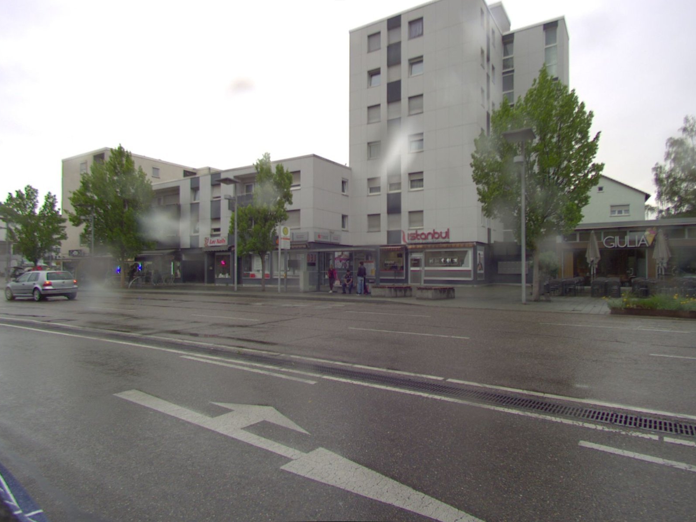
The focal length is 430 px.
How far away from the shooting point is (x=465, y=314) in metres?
13.0

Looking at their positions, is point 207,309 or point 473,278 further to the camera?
point 473,278

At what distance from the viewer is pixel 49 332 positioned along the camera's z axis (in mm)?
10371

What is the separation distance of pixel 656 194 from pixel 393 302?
5711cm

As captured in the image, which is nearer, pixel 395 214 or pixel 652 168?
pixel 395 214

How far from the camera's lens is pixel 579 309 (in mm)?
14079

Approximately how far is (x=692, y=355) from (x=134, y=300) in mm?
20986

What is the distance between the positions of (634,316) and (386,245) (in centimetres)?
2156

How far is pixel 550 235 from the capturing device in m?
19.3

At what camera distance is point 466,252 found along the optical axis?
3469 cm

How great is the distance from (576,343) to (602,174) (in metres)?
11.3

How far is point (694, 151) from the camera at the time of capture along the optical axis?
56.8 metres

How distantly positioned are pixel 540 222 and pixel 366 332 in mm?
10825

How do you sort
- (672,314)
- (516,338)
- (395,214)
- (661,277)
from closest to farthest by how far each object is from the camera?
(516,338) → (672,314) → (661,277) → (395,214)

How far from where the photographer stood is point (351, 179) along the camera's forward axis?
113 ft

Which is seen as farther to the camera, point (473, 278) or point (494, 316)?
point (473, 278)

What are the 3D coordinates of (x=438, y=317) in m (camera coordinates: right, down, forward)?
(2.60, 1.58, 12.55)

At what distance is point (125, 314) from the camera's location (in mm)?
14486

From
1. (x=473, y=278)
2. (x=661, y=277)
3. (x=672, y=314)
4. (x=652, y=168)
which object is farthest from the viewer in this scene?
(x=652, y=168)

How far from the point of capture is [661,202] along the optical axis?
61525 millimetres

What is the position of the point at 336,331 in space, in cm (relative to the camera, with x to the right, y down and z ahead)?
(-28, 158, 1001)

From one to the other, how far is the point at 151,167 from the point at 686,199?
221 ft

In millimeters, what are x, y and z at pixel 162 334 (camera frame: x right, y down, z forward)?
(-4135, 1603, 9645)
